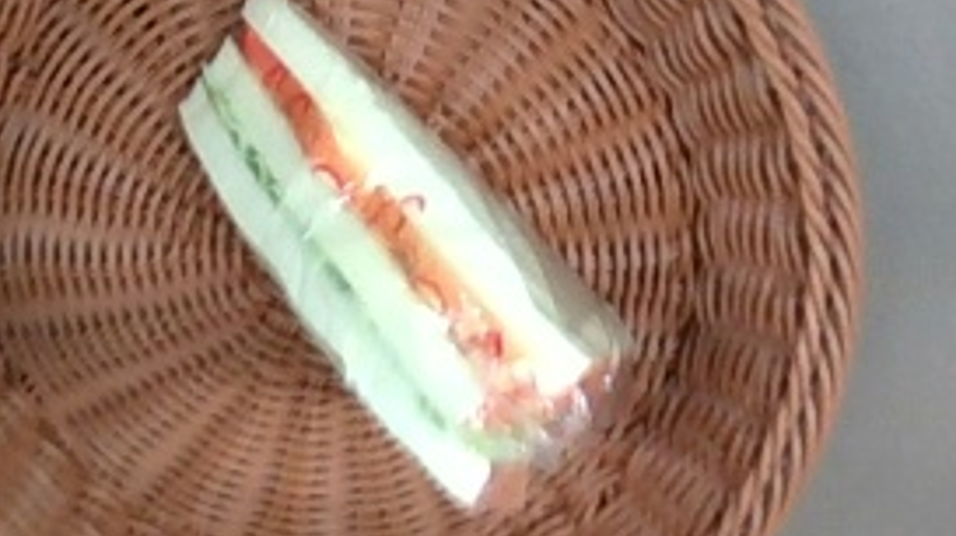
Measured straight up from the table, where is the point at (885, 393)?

roughly 0 millimetres

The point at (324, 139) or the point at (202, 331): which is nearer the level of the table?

the point at (202, 331)

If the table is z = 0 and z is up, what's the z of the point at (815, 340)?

roughly 61 millimetres

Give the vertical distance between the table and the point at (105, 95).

roughly 17 millimetres

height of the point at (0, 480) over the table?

roughly 32 millimetres

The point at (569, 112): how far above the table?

roughly 19 millimetres

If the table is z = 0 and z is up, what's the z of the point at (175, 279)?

roughly 19 millimetres

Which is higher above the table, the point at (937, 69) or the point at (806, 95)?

the point at (806, 95)

